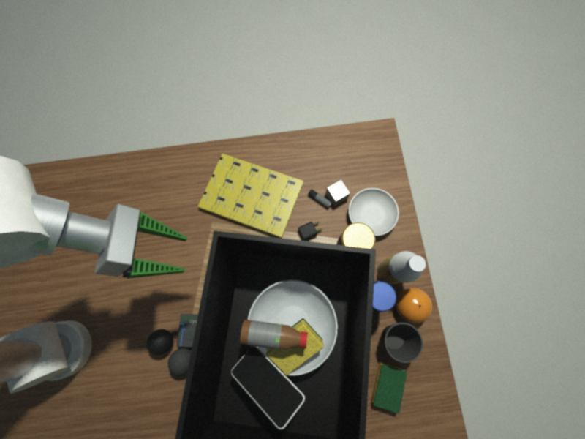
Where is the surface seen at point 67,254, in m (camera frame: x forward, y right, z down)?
(0.798, -0.584, 0.090)

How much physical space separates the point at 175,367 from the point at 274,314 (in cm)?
24.1

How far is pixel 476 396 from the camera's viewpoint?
52.48 inches

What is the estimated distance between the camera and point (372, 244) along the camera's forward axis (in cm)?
66.8

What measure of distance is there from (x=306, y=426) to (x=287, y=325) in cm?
26.3

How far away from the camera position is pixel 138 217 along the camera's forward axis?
47.4 cm

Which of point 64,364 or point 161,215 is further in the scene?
point 161,215

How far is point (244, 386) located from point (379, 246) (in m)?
0.45

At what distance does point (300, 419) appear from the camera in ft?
2.25

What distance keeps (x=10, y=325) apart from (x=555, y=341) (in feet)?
6.53

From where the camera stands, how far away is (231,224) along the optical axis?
2.633 feet

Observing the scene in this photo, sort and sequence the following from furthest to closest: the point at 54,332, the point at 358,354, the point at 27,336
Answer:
1. the point at 54,332
2. the point at 27,336
3. the point at 358,354

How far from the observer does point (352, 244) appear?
669 mm

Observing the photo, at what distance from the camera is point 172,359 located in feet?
2.22

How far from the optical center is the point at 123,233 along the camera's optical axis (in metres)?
0.45

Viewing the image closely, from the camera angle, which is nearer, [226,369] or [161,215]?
[226,369]

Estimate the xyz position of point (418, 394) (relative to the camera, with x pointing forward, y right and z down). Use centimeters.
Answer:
(69.4, 28.4, 39.5)
